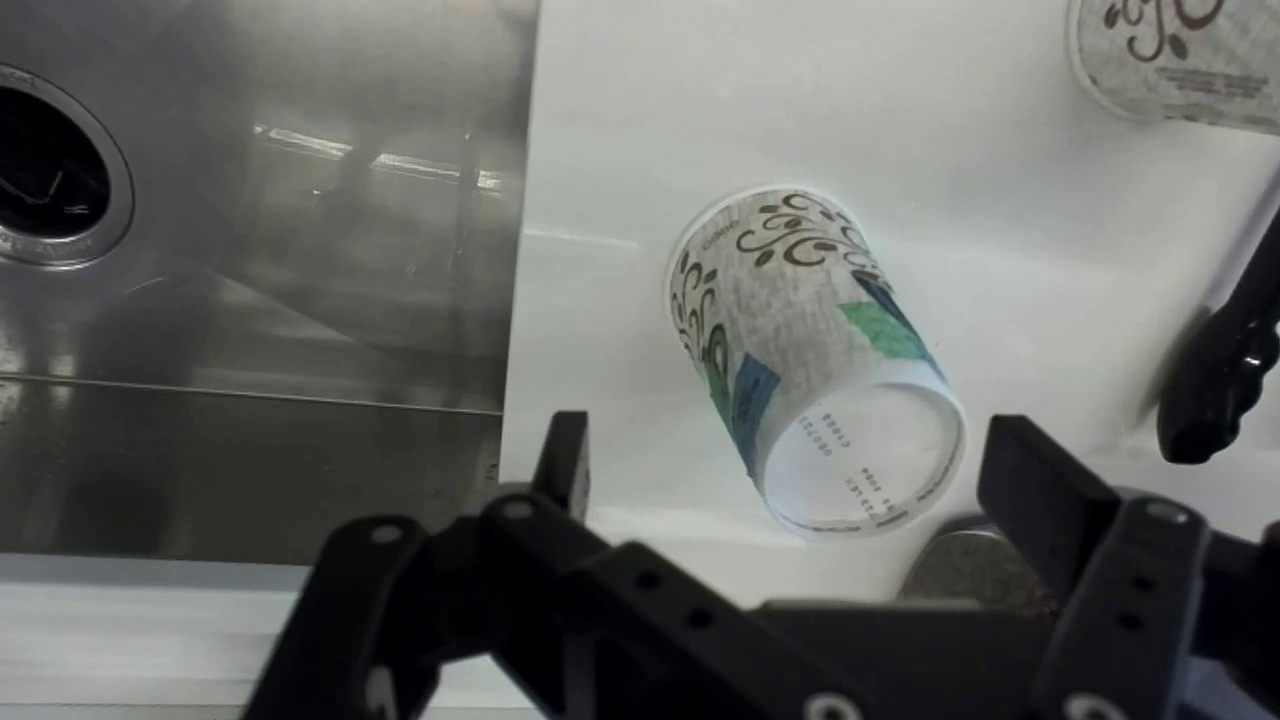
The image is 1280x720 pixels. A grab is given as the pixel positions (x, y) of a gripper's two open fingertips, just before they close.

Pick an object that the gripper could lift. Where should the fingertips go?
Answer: [[705, 446], [951, 324]]

